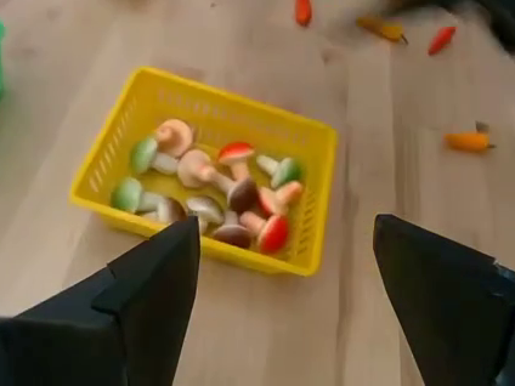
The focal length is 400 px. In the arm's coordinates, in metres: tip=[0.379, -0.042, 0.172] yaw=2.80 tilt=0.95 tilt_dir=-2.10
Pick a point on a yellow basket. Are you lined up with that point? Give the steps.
Yellow basket: at (162, 96)
Spot straight below the gripper: (201, 345)
Error right in the image ~ -0.046 m
Error up in the image ~ 0.159 m
Image right, in the arm's axes = (cos(yaw), sin(yaw)) = (cos(2.80), sin(2.80)) = (-0.942, 0.335)
Image up, in the arm's axes = (-sin(yaw), cos(yaw)) = (-0.335, -0.942)
Move = error right * image right + error up * image up = -0.046 * (-0.942, 0.335) + 0.159 * (-0.335, -0.942) = (-0.010, -0.165) m
Target = tip + move = (0.379, -0.042) + (-0.010, -0.165) = (0.369, -0.207) m
Length of the move = sqrt((-0.010)**2 + (-0.165)**2) = 0.165 m
Lined up (within 0.02 m)? 0.165 >= 0.02, so no
